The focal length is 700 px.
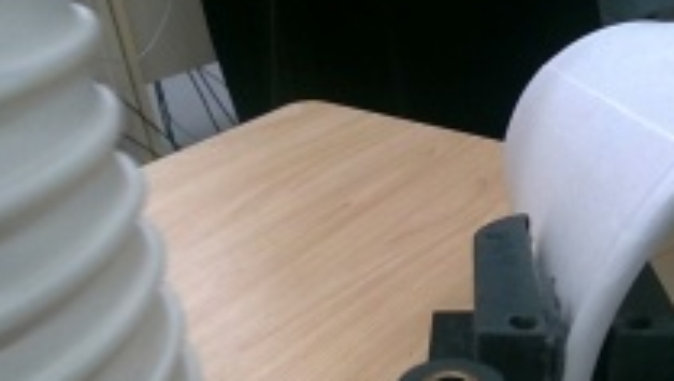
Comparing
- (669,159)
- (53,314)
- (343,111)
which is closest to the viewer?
(669,159)

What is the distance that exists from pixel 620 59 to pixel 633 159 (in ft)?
0.170

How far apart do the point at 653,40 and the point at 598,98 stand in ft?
0.053

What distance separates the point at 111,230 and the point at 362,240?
1.051 feet

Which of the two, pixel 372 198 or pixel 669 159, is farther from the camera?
pixel 372 198

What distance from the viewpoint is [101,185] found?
117 mm

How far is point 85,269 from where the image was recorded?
0.357 feet

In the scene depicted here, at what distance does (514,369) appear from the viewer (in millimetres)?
76

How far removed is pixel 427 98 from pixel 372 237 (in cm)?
99.0

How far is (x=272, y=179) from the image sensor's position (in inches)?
20.76

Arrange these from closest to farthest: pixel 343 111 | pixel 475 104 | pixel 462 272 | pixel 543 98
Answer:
pixel 543 98 → pixel 462 272 → pixel 343 111 → pixel 475 104

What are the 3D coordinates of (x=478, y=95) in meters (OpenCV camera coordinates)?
(0.263, -0.176, 1.280)

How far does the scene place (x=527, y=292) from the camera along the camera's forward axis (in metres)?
0.084

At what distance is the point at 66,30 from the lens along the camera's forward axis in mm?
115

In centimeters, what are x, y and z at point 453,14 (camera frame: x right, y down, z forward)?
(20.8, -31.1, 124.5)

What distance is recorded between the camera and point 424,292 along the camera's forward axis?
0.373 metres

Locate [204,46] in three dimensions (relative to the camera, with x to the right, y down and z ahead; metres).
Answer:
(-0.303, -0.341, 1.797)

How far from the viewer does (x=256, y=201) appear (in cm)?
49.9

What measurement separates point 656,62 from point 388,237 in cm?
33.5

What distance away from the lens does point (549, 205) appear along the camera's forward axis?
11.1cm

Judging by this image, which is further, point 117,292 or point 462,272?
point 462,272

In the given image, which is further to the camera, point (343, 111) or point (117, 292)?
point (343, 111)

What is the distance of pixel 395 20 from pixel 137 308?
51.12 inches
